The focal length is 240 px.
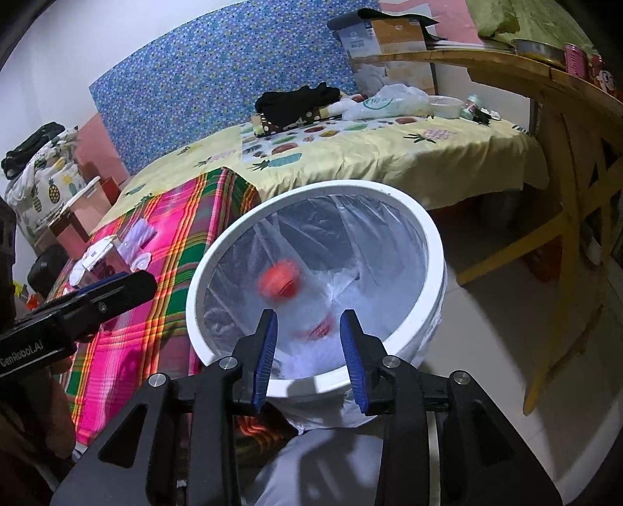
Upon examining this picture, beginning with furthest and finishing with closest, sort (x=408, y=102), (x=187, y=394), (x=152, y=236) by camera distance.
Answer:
(x=408, y=102) > (x=152, y=236) > (x=187, y=394)

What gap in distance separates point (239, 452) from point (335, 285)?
0.890ft

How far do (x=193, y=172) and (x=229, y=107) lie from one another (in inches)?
25.55

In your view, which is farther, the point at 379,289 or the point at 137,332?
the point at 379,289

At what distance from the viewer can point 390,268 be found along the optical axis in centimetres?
26.5

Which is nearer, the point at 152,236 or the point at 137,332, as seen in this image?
the point at 137,332

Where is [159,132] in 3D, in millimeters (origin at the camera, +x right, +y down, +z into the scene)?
(-924, -801, 1174)

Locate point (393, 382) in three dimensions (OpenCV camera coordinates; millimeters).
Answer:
(29, 41, 68)

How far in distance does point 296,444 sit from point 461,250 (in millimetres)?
877

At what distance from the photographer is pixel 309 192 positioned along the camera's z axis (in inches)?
11.35

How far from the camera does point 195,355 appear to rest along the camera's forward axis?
0.609 ft

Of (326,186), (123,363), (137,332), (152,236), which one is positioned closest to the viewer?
(123,363)

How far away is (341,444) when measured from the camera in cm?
14.9

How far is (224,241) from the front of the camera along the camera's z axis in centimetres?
27.2

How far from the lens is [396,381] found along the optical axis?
67mm

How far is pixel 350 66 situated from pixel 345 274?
1.414 m

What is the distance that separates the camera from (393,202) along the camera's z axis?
0.226 m

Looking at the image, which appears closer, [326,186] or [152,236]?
[326,186]

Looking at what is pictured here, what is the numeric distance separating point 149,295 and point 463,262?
2.967 ft

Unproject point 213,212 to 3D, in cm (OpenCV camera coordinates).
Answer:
(-14.5, -7.3, 36.0)

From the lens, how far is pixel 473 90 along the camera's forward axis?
2.240 ft

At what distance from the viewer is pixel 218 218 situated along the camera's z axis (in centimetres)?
35.7

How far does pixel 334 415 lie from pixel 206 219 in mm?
314
